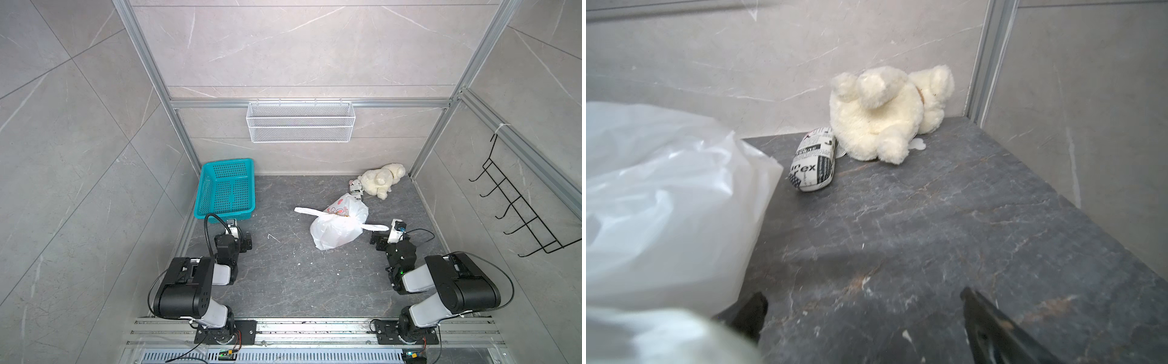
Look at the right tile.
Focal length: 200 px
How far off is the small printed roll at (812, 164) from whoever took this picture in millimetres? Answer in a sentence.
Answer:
In camera coordinates, the small printed roll at (812, 164) has a depth of 283 millimeters.
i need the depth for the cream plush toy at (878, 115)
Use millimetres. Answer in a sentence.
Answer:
The cream plush toy at (878, 115) lies at roughly 311 millimeters from the camera.
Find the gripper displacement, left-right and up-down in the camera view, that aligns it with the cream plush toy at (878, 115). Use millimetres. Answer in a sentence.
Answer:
Before approaching the cream plush toy at (878, 115), the arm must first move 16 millimeters right and 33 millimeters up.
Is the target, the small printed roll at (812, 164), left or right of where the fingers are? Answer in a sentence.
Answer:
To reach the small printed roll at (812, 164), the hand has to go left.
